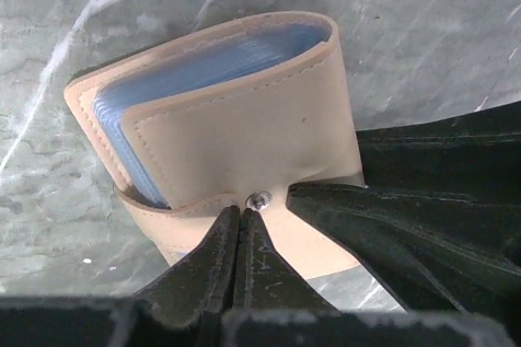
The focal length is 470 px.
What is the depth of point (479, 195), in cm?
13.9
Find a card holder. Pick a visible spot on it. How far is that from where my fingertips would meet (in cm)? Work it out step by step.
Where the fingertips would meet: at (244, 218), depth ≈ 14.9 cm
Card holder: at (215, 115), depth ≈ 12.8 cm
Forward = object depth - fingertip depth = 12.8 - 14.9 = -2.1 cm
Right of the fingertips ≈ -0.7 cm
Down from the fingertips ≈ -3.0 cm
Distance = √(forward² + right² + down²) = √((-2.1)² + (-0.7)² + (-3.0)²) = 3.7 cm
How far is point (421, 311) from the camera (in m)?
0.147
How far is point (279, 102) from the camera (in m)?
0.129
